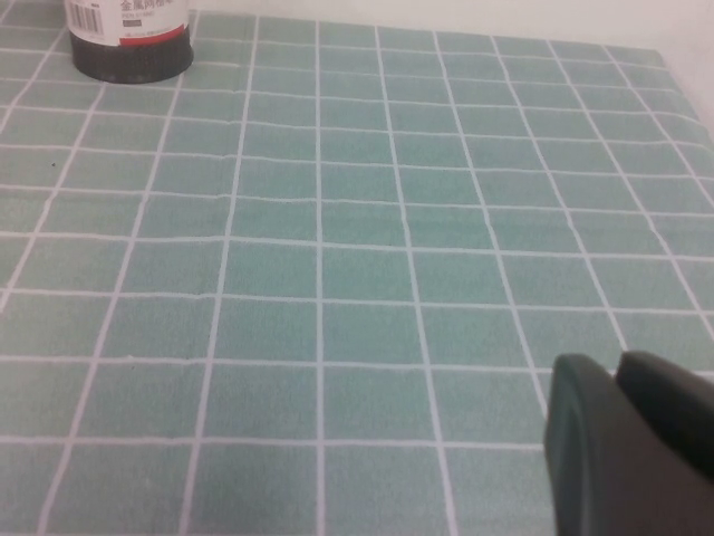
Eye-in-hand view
Query: I'd like to know which is nearer the camera: the point at (270, 448) or the point at (618, 217).
Result: Of the point at (270, 448) and the point at (618, 217), the shallower in depth is the point at (270, 448).
Query: What distance separates the point at (239, 243) from the camera?
Result: The estimated depth of the point at (239, 243) from the camera is 14.6 inches.
Query: Compare the depth of the point at (31, 264) and the point at (256, 156); which is closer to the camera?
Result: Comparing the point at (31, 264) with the point at (256, 156), the nearer to the camera is the point at (31, 264).
Query: How far is the point at (21, 318) from me, looking through this camera?
Result: The distance from the camera to the point at (21, 318) is 12.3 inches.
Query: Quick check: how far is the point at (256, 156) from the point at (482, 122)?
Result: The point at (256, 156) and the point at (482, 122) are 6.7 inches apart.
Query: what is distance between the point at (270, 448) and the point at (31, 264)
Result: From the point at (270, 448) to the point at (31, 264) it is 6.3 inches.
Query: Report the depth value at the point at (482, 122).
Result: Along the camera's viewing axis, the point at (482, 122) is 19.3 inches out.
Query: how far apart the point at (239, 243) and the point at (21, 318)
Result: Going straight from the point at (239, 243) to the point at (21, 318) covers 4.5 inches.
